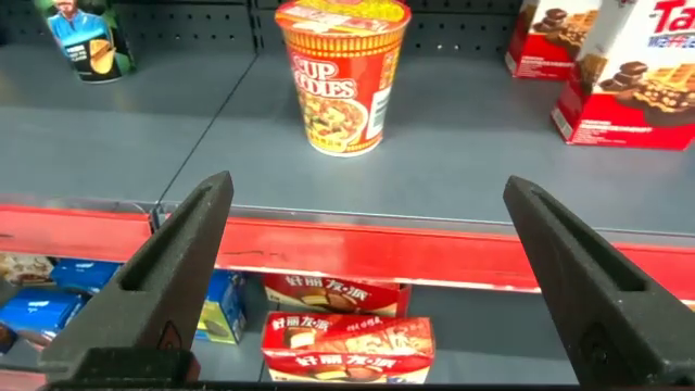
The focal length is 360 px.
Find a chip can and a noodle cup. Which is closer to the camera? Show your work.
Chip can: at (88, 39), depth ≈ 39.0 cm
Noodle cup: at (342, 75), depth ≈ 24.9 cm
Compare the depths: 24.9 < 39.0
Closer to the camera: noodle cup
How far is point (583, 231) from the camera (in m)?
0.093
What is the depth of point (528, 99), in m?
0.374
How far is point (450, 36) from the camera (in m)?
0.451
